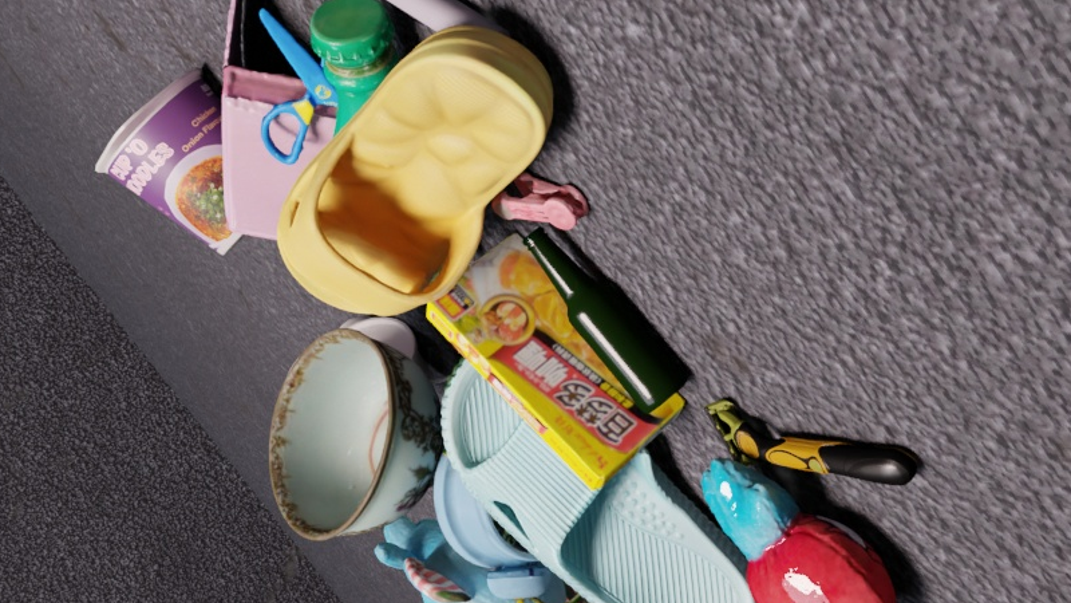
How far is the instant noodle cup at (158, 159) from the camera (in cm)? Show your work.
Edges: (103, 150), (237, 239)
Real span ≈ 13.6 cm
Apparent span = sqrt((237 - 103)^2 + (239 - 150)^2) = 161 px
Focal length ≈ 1230 px
Distance from the camera = focal length * real span / apparent span = 1230 * 13.6 / 161 = 103.9 cm
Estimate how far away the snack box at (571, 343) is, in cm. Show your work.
Edges: (474, 260), (651, 441)
Real span ≈ 15.2 cm
Apparent span = sqrt((651 - 474)^2 + (441 - 260)^2) = 253 px
Distance from the camera = focal length * real span / apparent span = 1230 * 15.2 / 253 = 73.9 cm
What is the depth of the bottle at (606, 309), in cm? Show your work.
Edges: (531, 230), (670, 397)
Real span ≈ 12.4 cm
Apparent span = sqrt((670 - 531)^2 + (397 - 230)^2) = 217 px
Distance from the camera = focal length * real span / apparent span = 1230 * 12.4 / 217 = 70.3 cm
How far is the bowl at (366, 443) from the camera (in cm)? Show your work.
Edges: (365, 318), (365, 531)
Real span ≈ 16.4 cm
Apparent span = 531 - 318 = 213 px
Distance from the camera = focal length * real span / apparent span = 1230 * 16.4 / 213 = 94.7 cm
